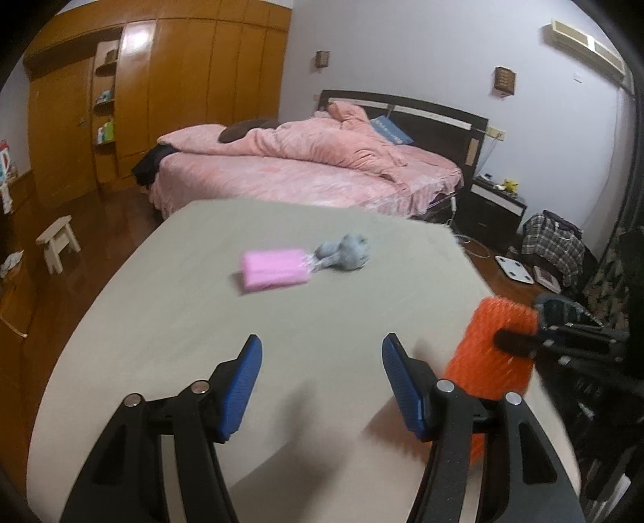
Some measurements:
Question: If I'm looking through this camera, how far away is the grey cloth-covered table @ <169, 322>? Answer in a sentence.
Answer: The grey cloth-covered table @ <169, 322> sits 8.6 inches from the camera.

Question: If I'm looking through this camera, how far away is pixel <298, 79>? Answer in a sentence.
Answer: Pixel <298, 79> sits 100.6 inches from the camera.

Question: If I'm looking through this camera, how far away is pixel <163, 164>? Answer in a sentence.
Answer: Pixel <163, 164> sits 44.1 inches from the camera.

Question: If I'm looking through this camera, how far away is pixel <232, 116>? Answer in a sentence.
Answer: Pixel <232, 116> sits 101.5 inches from the camera.

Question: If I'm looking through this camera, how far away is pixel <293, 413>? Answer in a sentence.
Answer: Pixel <293, 413> sits 6.6 inches from the camera.

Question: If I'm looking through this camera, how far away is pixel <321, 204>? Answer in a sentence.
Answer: Pixel <321, 204> sits 25.8 inches from the camera.

